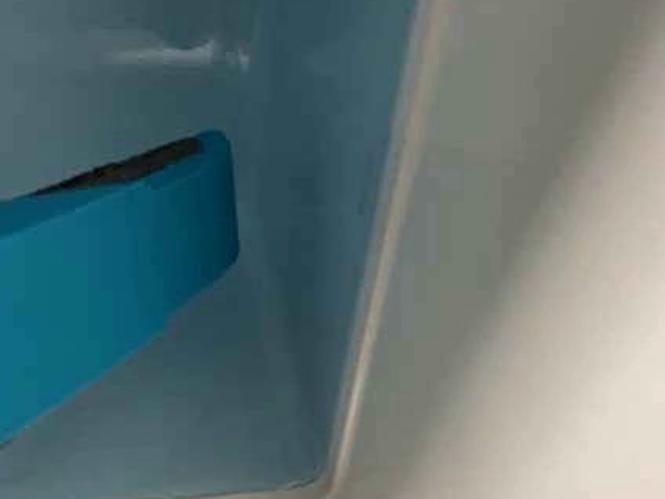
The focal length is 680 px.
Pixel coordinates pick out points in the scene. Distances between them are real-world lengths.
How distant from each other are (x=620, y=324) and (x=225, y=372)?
0.510ft

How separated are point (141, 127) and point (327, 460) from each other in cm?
15.3

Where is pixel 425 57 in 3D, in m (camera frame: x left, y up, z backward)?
(-0.014, 0.030, -0.109)

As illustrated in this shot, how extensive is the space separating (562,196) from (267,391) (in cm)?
14.1

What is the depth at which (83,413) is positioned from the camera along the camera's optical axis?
19.2cm

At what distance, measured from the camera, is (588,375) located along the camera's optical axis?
7.3cm

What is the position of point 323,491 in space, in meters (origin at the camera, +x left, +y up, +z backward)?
(0.002, -0.061, -0.169)

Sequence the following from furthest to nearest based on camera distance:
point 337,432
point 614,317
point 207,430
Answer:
point 207,430 → point 337,432 → point 614,317

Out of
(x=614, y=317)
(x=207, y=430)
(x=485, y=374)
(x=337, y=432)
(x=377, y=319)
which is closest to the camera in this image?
(x=614, y=317)

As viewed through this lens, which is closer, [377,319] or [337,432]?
[377,319]

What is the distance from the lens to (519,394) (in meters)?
0.087

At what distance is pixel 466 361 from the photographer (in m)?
0.100

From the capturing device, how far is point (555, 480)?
3.14 inches

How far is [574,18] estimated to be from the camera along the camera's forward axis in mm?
75

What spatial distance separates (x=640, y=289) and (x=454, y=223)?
3.9 centimetres

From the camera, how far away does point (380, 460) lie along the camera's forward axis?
138 mm

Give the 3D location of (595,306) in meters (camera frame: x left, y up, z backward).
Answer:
(-0.027, -0.006, -0.072)

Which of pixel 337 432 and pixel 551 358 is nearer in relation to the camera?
pixel 551 358

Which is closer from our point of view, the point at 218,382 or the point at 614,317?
the point at 614,317

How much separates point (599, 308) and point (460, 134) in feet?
0.122

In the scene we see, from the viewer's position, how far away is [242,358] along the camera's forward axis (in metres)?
0.213

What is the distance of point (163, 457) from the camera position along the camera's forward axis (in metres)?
0.180

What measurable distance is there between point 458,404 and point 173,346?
0.441 ft
